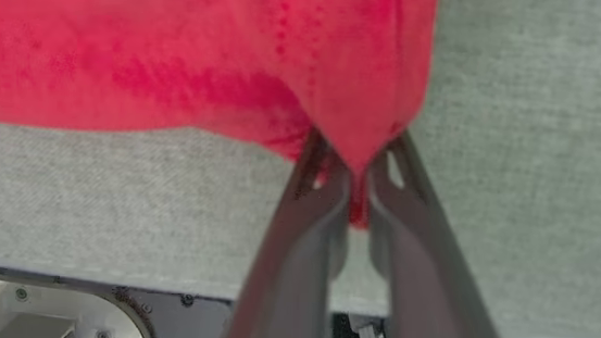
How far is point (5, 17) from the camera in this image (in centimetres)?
10.4

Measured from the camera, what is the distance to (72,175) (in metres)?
0.124

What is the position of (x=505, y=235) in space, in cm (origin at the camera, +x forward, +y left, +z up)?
(11.0, -4.3, -1.4)

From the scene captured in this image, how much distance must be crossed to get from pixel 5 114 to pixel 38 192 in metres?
0.021

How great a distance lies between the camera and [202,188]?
0.391ft

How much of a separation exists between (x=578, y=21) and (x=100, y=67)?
0.297 feet

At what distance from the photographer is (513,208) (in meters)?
0.107

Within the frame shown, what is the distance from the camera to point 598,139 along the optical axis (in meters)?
0.097

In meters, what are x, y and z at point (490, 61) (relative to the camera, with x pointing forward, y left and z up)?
(0.093, -0.035, 0.020)

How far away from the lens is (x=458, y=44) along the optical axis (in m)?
0.093

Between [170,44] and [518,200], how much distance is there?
0.247ft

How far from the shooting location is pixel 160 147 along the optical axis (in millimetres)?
116

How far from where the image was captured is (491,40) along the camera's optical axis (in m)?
0.092

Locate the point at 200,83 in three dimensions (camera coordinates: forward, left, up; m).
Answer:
(0.103, 0.019, 0.017)

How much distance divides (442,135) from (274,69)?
3.5 centimetres

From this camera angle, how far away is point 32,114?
115 mm

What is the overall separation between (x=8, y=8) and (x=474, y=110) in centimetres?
9.1
